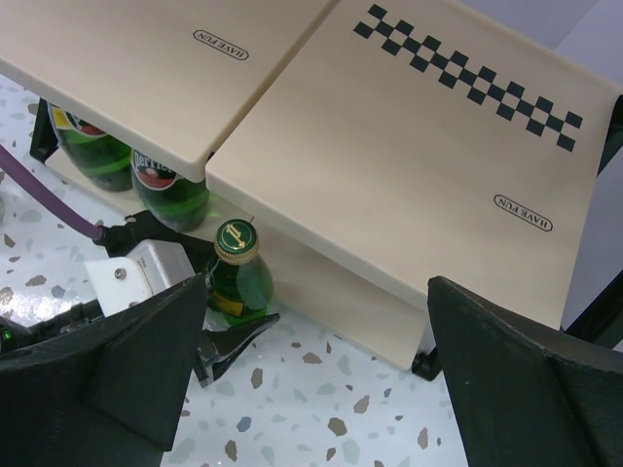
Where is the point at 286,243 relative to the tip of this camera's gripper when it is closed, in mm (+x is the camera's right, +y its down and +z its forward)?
(-35, -13, 284)

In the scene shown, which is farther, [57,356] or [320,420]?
[320,420]

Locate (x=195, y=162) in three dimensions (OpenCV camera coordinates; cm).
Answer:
(-7.2, -4.5, 22.3)

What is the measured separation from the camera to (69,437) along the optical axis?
0.070 metres

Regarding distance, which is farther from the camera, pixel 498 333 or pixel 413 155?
pixel 413 155

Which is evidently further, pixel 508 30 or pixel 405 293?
pixel 508 30

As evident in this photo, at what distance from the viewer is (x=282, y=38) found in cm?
26.9

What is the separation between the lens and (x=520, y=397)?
0.080 m

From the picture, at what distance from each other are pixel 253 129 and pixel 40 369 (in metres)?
0.195

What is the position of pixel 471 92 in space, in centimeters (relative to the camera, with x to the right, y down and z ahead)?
(11.3, -10.9, 28.3)

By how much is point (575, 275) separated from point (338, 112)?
0.373m

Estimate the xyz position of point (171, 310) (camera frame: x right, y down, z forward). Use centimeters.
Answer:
(-4.5, 2.2, 11.6)

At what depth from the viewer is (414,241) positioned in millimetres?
228

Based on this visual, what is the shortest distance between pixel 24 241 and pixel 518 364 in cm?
49.5

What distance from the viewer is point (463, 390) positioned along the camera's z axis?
0.112 m

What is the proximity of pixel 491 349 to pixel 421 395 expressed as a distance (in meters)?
0.367

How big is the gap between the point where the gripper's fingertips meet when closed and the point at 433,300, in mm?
45

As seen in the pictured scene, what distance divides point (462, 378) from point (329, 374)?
324 mm

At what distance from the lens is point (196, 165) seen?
22.4 centimetres

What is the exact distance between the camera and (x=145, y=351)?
0.099 meters

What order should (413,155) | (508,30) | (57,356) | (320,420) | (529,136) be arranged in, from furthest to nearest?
(320,420), (508,30), (529,136), (413,155), (57,356)

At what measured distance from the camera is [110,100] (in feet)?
0.747

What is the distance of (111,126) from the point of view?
0.229 metres

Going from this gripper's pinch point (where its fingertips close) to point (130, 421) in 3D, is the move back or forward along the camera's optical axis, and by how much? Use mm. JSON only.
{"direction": "back", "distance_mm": 58}

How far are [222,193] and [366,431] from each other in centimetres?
30.8

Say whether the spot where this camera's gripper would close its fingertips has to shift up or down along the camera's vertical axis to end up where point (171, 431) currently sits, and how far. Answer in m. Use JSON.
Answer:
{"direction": "down", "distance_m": 0.041}

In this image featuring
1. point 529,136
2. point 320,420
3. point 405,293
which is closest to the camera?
point 405,293
